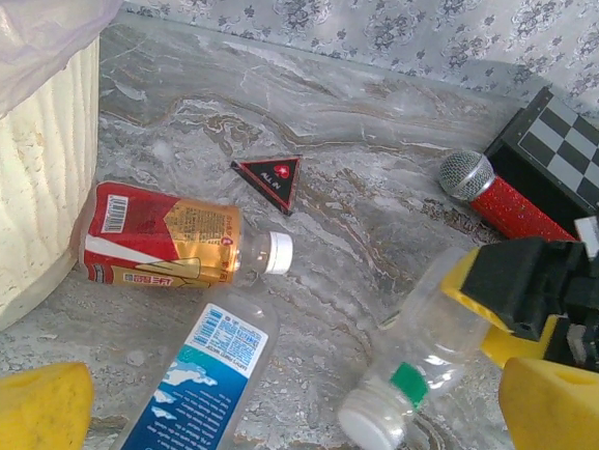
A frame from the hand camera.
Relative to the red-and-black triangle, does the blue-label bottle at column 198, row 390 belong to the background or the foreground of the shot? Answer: the foreground
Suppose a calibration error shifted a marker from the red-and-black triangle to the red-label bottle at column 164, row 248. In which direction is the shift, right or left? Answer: left
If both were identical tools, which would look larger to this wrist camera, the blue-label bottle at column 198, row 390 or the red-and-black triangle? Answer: the blue-label bottle
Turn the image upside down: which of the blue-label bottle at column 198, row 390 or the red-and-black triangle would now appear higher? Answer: the blue-label bottle
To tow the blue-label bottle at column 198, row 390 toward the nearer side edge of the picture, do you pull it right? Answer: no
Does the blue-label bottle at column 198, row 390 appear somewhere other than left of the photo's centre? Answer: no
